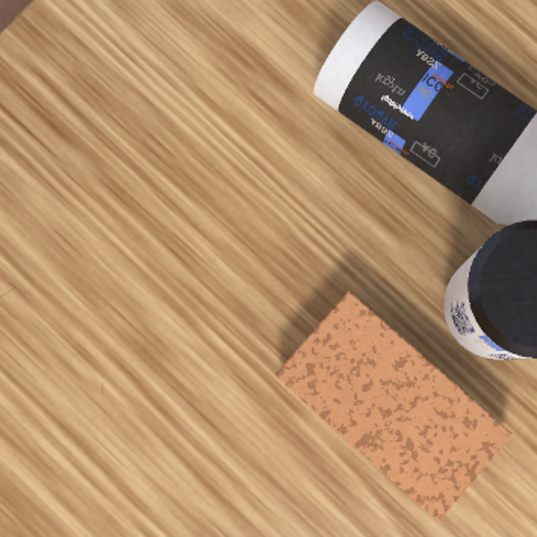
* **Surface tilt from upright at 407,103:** 67°
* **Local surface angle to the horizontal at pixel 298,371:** 0°
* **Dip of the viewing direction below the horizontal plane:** 82°
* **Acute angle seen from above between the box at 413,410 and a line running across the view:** 42°
